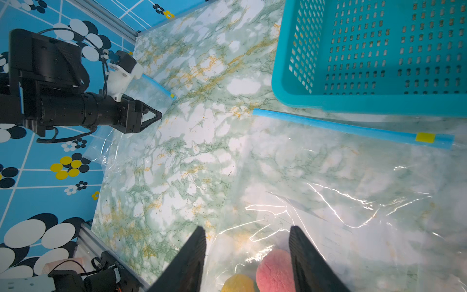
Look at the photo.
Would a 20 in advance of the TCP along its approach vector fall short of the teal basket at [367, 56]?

no

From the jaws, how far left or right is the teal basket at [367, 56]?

right 7.3 in

